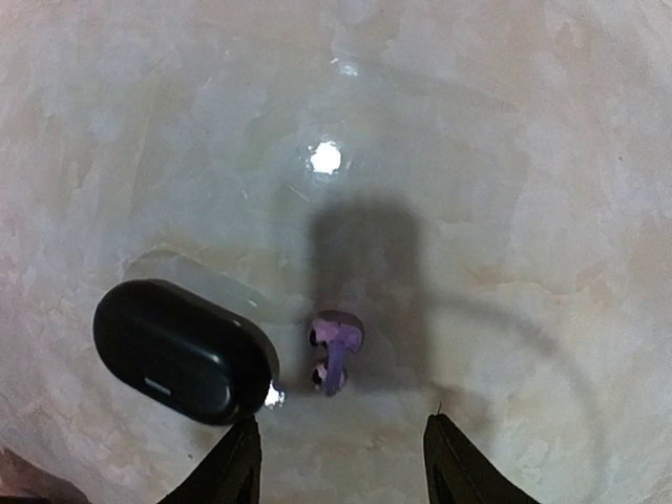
So how far away from us is the black charging case seen at x=184, y=352 in this picture?
3.9 in
How far off is the purple earbud seen at x=336, y=352 from whoever took this picture?
4.2 in
From this vantage point, how far off is point x=452, y=466?
2.6 in
Please report the distance between the lens and point x=502, y=156.
4.4 in
Estimate the distance that separates the black charging case seen at x=184, y=352 and the purple earbud seen at x=336, y=352.
1.8 in
Depth to point x=74, y=96, please.
4.4 in
the depth at point x=338, y=193?
4.5 in
I want to know how far point x=438, y=221 is from point x=502, y=156.
1.3 in
